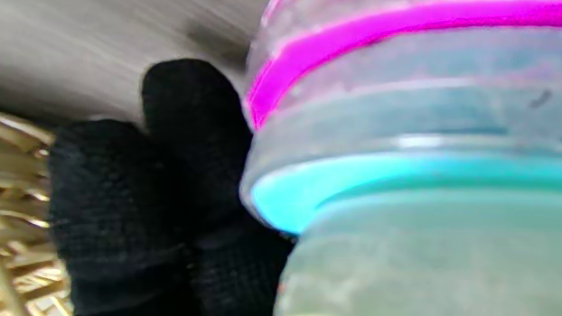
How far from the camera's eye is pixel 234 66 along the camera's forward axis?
0.106 meters

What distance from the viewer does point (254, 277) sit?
0.091 metres

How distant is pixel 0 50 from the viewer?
0.402 feet

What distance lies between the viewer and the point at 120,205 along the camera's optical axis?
0.090 m

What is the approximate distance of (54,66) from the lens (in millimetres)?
125

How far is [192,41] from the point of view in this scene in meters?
0.101

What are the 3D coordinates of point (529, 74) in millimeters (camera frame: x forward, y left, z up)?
(52, -28, 10)

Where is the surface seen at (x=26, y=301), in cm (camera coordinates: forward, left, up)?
(13.4, 5.9, -3.5)

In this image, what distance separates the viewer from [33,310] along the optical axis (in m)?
0.135

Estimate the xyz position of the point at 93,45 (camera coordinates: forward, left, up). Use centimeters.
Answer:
(11.2, 3.6, 2.2)

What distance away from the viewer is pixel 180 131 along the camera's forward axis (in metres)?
0.097

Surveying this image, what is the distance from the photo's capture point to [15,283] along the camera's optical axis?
13.6 centimetres
